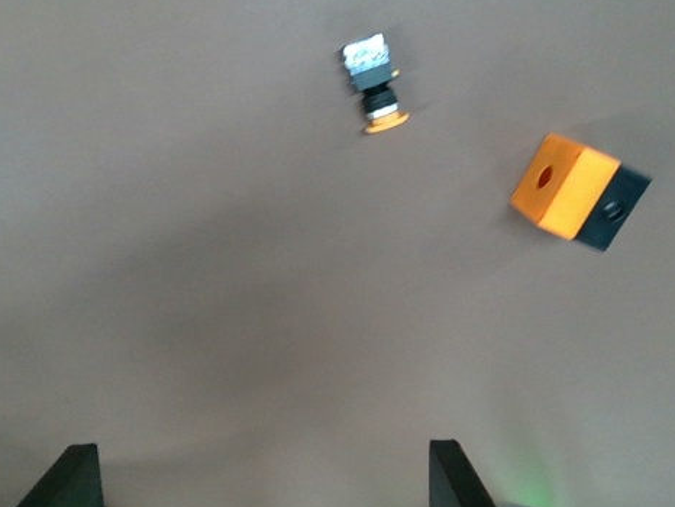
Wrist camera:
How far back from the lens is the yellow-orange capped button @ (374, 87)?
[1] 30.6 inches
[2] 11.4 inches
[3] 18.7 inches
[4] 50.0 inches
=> 3
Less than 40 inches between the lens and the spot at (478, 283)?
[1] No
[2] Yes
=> 2
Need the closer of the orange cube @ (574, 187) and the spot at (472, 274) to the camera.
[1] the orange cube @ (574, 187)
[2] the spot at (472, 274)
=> 1
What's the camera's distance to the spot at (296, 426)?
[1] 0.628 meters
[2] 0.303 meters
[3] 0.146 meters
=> 1
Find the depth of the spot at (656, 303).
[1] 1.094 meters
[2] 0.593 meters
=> 2
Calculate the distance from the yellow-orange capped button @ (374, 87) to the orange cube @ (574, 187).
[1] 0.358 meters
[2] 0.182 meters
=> 2
